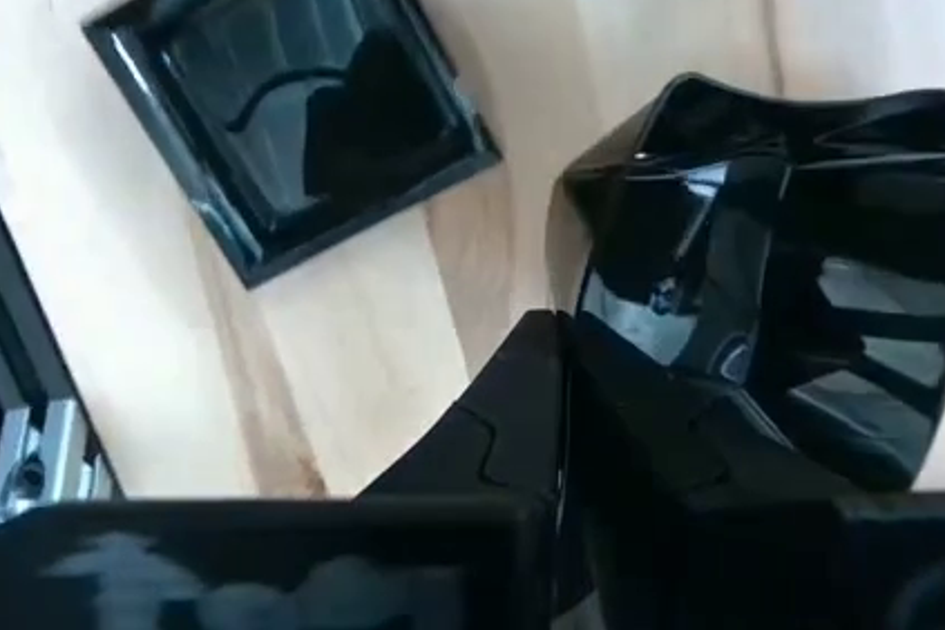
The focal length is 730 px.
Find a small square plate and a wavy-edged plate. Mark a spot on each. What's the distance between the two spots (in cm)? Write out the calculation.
Small square plate: at (298, 81), depth ≈ 15.3 cm
Wavy-edged plate: at (803, 253), depth ≈ 11.9 cm
Offset in the image plane ≈ 9.9 cm
Depth offset = 15.3 − 11.9 = 3.4 cm
Total distance = √(offset in the image plane² + depth offset²) = √(9.9² + 3.4²) = 10.5 cm
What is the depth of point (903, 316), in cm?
11.7
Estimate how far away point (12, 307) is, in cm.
17.4
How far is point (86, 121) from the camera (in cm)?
16.2
